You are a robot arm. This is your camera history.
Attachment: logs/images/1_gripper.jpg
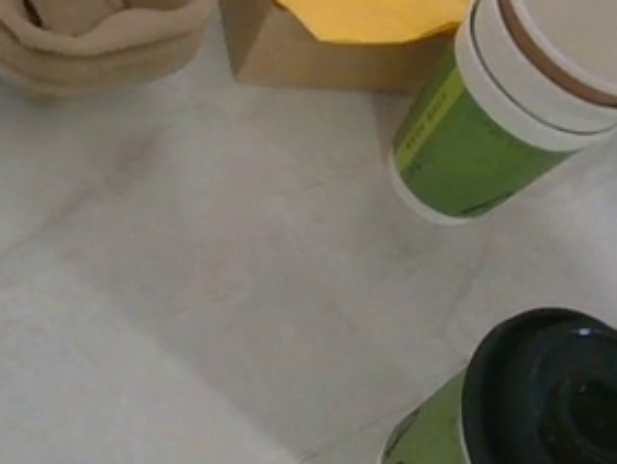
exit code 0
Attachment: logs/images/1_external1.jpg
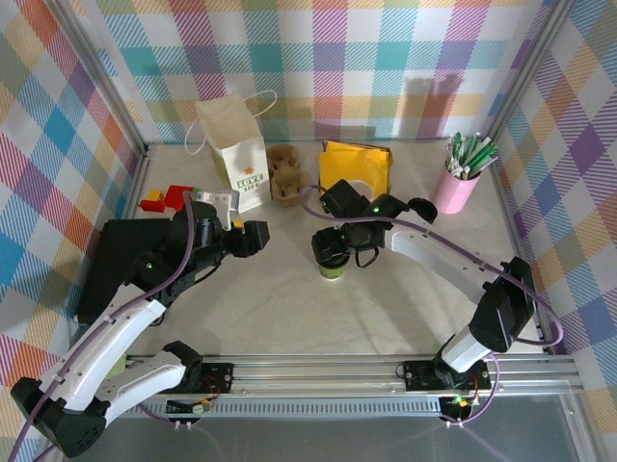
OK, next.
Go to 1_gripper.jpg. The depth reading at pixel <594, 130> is 37 centimeters.
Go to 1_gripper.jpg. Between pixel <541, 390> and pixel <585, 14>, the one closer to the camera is pixel <541, 390>.
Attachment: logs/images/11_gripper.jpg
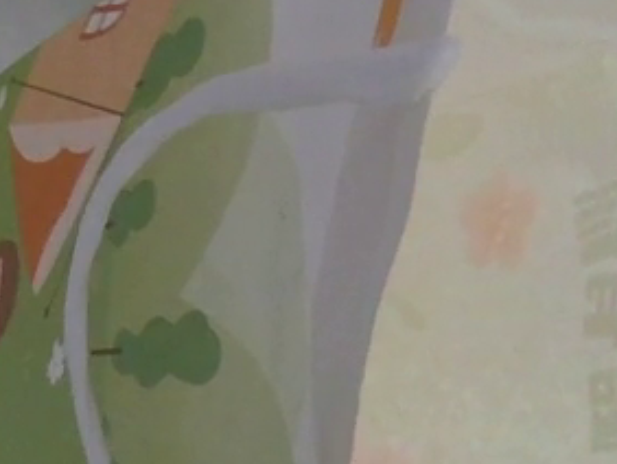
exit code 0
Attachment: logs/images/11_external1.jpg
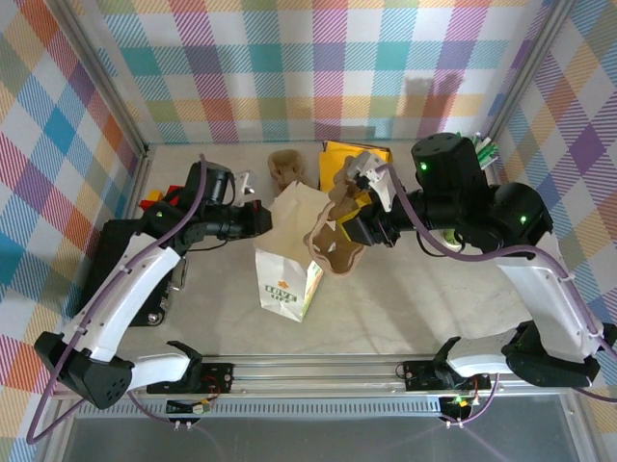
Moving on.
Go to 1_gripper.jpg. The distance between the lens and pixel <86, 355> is 36 centimeters.
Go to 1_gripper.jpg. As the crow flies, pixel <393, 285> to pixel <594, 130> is 12 centimeters.
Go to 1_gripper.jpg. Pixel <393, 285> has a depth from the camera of 43 centimeters.
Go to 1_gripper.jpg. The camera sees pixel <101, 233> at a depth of 38 centimeters.
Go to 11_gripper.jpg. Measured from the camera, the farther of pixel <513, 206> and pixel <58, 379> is pixel <513, 206>.
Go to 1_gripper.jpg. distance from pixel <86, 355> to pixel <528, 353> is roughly 18 centimeters
